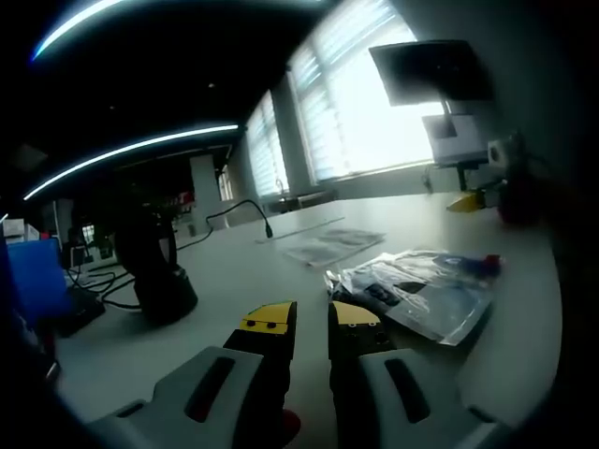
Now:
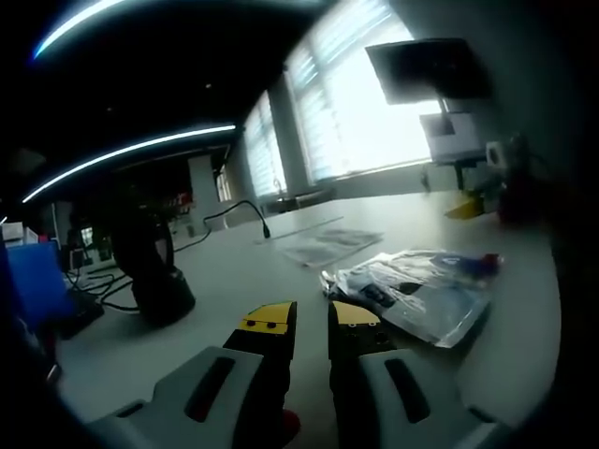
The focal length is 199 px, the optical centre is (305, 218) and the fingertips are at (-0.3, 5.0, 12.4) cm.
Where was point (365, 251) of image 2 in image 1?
[368, 251]
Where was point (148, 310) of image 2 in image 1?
[150, 308]
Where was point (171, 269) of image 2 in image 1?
[174, 268]
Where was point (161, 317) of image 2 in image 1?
[163, 315]
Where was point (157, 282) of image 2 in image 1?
[160, 280]
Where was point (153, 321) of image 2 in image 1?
[155, 319]
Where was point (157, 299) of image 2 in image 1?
[160, 297]
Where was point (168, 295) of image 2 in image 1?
[171, 293]
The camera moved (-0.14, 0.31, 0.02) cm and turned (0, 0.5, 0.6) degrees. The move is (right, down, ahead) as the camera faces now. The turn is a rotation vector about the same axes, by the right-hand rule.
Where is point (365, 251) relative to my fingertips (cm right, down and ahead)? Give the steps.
Same point in image 1: (368, 251)
Lens distortion: small
Corrected for the turn = (368, 251) rotated by (0, -0.5, -0.6) degrees = (366, 250)
Parallax in x = 366 - 365 = 1 px, too small to triangulate
Depth ≈ 31.7 cm
Right of the camera ≈ 10.0 cm
Down from the camera ≈ 5.5 cm
From the fingertips = (right, down, depth) - fingertips = (10.0, 5.5, 31.7) - (-0.3, 5.0, 12.4) = (10.3, 0.5, 19.3) cm
Between the fingers? no
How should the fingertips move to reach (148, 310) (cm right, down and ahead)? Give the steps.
Same point in image 1: (150, 308)
Lens distortion: too large to triangulate
Depth ≈ 16.5 cm
Right of the camera ≈ -19.2 cm
Down from the camera ≈ 11.2 cm
From the fingertips = (right, down, depth) - fingertips = (-19.2, 11.2, 16.5) - (-0.3, 5.0, 12.4) = (-18.9, 6.2, 4.1) cm
Between the fingers? no
